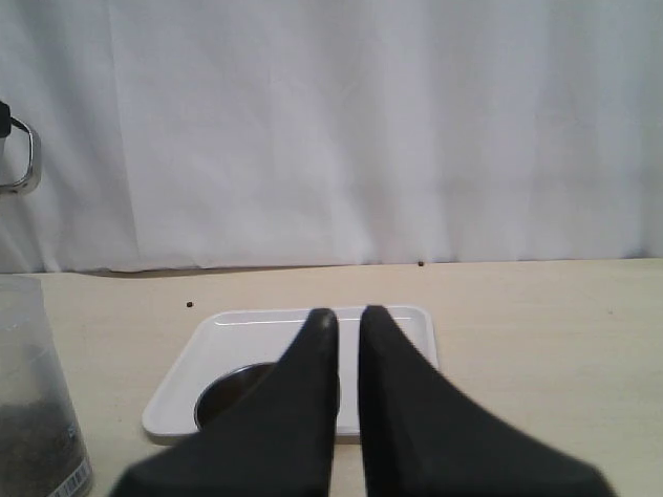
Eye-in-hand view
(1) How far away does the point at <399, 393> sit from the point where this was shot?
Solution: About 0.079 m
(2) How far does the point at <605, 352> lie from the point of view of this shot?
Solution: About 0.510 m
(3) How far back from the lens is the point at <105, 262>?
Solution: About 0.794 m
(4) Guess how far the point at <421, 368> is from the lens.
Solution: About 0.088 m
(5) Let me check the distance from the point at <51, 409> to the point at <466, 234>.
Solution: About 0.526 m
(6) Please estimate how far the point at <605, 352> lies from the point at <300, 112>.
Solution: About 0.432 m
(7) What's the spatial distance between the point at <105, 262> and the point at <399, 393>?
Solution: About 0.797 m
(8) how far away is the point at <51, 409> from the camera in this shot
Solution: About 0.353 m
